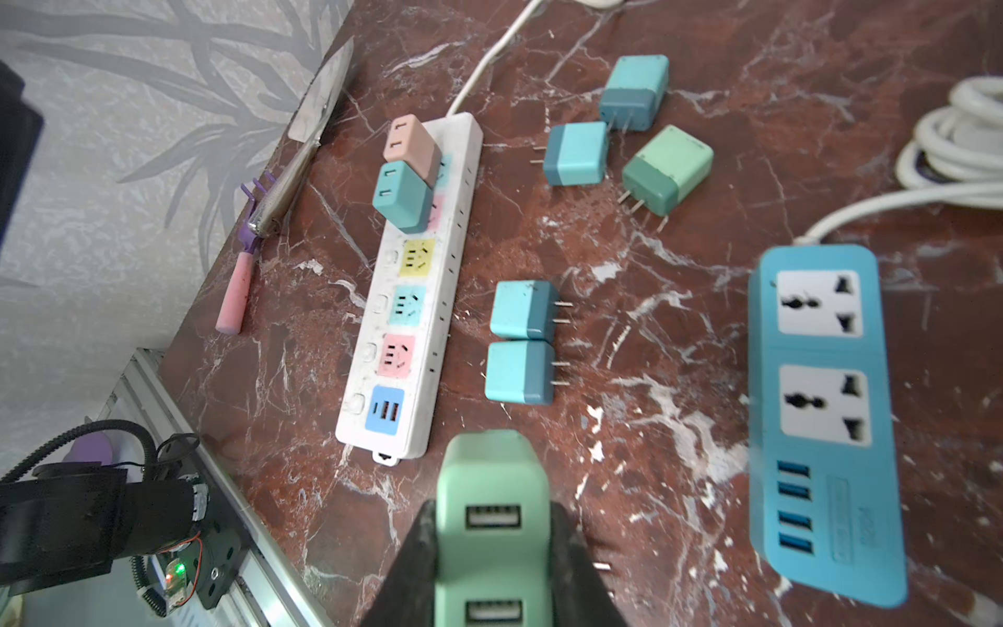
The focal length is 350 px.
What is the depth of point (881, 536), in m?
0.156
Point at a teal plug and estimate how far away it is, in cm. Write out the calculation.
Location: (402, 197)
Opposite edges: (385, 217), (421, 179)
Apparent span = √((421 - 385)² + (217 - 179)²) = 52 px
Physical span ≈ 4.6 cm
Depth = focal length · physical span / apparent span = 350 · 4.6 / 52 = 31.0 cm
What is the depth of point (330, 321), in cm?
39.1
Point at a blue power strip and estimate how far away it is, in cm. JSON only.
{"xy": [823, 477], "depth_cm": 16.9}
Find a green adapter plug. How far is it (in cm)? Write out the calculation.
Location: (492, 499)
Opposite edges: (436, 528), (550, 528)
Apparent span = 550 - 436 = 114 px
Physical span ≈ 2.4 cm
Depth = focal length · physical span / apparent span = 350 · 2.4 / 114 = 7.4 cm
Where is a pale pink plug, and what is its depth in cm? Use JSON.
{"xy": [412, 147], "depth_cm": 30.5}
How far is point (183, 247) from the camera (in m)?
0.567
